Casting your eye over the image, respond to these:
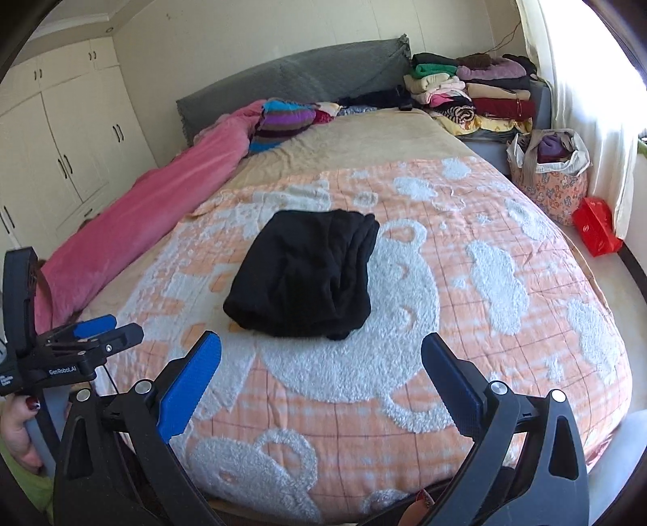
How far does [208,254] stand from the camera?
527 millimetres

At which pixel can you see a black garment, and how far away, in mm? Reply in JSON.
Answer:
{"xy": [307, 275], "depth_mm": 306}

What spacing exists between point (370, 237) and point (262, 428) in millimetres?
305

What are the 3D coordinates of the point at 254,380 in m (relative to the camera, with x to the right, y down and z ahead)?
(-0.083, 0.142, 0.277)

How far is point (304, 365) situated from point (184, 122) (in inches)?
99.06

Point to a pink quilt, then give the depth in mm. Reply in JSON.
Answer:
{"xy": [161, 210], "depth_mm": 699}

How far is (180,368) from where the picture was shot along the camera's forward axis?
0.264ft

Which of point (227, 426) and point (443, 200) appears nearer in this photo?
point (227, 426)

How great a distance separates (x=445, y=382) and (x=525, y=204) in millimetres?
548

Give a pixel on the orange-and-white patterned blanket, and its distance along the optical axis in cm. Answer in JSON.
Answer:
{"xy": [465, 323], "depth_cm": 26.4}

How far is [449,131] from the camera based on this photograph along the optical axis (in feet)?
3.996

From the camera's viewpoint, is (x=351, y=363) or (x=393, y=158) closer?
(x=351, y=363)

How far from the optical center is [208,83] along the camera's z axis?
1.725 m

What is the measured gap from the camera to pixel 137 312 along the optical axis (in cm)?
43.7

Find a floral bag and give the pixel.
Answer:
(549, 178)

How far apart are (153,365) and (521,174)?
1.709 m

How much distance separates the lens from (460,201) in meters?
0.459

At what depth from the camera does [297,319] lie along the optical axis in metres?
0.297

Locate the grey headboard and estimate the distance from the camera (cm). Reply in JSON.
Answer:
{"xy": [303, 77], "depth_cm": 158.4}

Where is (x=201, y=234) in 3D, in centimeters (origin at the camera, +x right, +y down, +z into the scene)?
(-32.5, -8.6, 61.5)

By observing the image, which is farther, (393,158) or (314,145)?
(314,145)

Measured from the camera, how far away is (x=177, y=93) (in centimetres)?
176.1

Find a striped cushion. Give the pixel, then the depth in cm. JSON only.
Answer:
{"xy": [282, 121], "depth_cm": 112.5}
